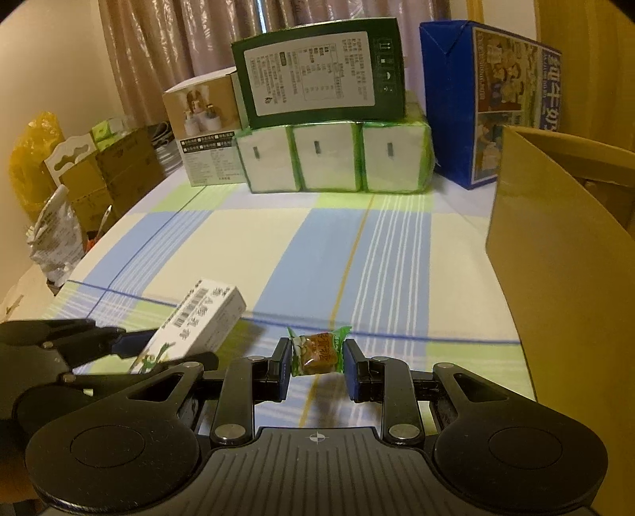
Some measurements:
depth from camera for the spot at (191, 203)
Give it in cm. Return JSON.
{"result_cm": 43.9}

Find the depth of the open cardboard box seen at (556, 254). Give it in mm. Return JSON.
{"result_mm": 133}

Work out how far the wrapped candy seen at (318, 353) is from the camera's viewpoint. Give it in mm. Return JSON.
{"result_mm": 140}

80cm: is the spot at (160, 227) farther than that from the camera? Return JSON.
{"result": false}

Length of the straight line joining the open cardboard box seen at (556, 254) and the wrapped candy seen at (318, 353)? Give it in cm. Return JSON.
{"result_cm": 14.9}

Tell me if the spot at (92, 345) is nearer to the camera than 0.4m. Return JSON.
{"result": true}

